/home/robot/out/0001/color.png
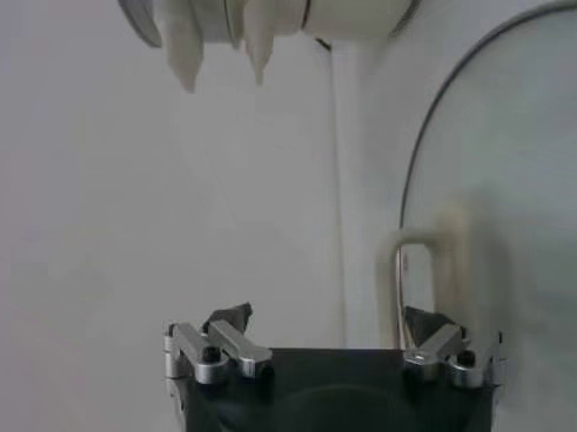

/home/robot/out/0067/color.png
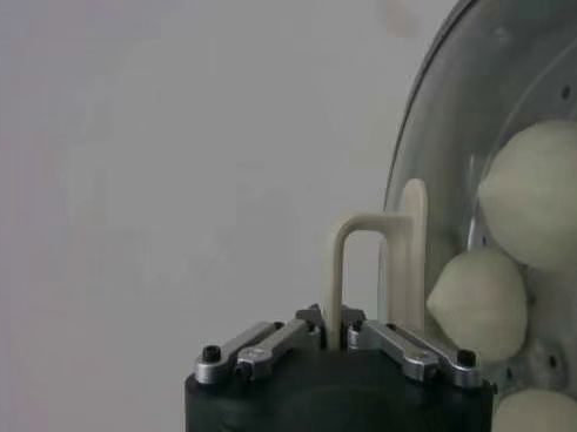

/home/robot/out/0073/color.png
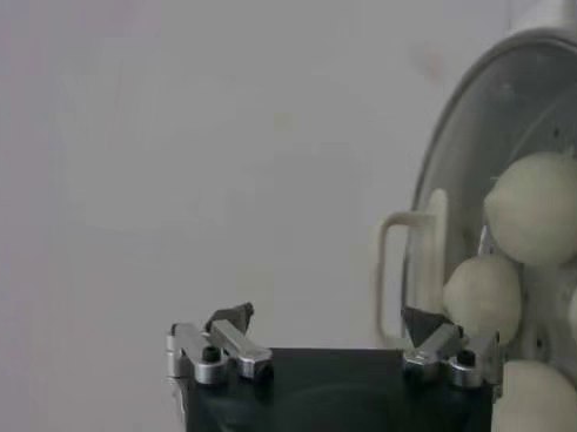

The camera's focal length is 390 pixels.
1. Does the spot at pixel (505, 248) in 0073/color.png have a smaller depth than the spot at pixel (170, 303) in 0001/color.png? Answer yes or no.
Yes
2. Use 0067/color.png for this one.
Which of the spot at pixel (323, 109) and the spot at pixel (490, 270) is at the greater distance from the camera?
The spot at pixel (323, 109)
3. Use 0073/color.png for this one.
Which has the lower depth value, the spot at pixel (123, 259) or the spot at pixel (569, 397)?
The spot at pixel (569, 397)
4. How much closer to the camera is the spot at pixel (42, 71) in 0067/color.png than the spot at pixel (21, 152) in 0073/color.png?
0.081 metres
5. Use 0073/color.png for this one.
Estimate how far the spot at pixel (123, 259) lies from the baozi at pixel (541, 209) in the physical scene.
About 0.534 metres
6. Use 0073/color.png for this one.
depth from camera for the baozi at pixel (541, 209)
About 0.228 metres
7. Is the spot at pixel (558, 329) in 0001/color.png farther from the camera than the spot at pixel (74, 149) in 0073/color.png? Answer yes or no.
No
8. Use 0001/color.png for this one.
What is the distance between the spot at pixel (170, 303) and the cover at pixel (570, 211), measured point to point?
About 0.546 metres
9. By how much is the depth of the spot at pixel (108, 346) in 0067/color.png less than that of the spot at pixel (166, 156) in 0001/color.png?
0.120 metres
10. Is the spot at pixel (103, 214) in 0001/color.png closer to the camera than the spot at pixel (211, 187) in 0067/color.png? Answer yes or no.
No
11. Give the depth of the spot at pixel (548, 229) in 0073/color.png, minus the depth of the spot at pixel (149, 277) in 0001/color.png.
-0.369 metres
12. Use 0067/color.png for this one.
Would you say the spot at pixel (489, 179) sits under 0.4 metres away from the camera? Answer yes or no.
Yes
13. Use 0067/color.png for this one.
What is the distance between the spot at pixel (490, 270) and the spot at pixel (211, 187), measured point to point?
About 0.373 metres
